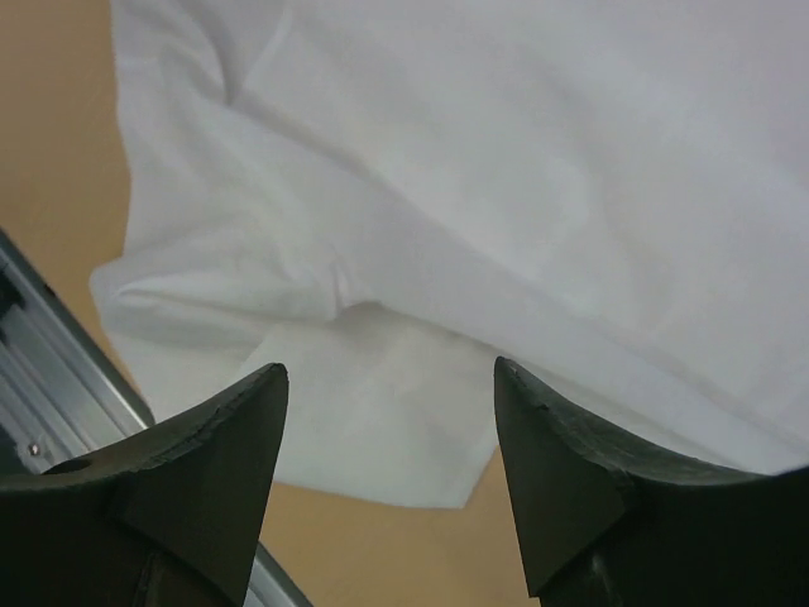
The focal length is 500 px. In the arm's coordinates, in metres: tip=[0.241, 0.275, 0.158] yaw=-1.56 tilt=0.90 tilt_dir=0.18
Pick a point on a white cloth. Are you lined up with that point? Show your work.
White cloth: pixel (563, 182)
Where the gripper would land if lowered vertically: (446, 343)
Offset right in the picture: about 0.061 m
Offset up in the picture: about 0.082 m
Picture right, in the arm's axes = (cos(yaw), sin(yaw)) = (cos(-1.56), sin(-1.56)) = (0.011, -1.000)
Picture up, in the arm's axes = (-sin(yaw), cos(yaw)) = (1.000, 0.011)
Move = offset right * picture right + offset up * picture up = 0.061 * (0.011, -1.000) + 0.082 * (1.000, 0.011) = (0.083, -0.060) m
New position = tip + move = (0.241, 0.275) + (0.083, -0.060) = (0.324, 0.215) m
Distance to move = sqrt(0.083^2 + (-0.060)^2) = 0.102 m
Lined up (within 0.02 m)? 0.102 >= 0.02, so no
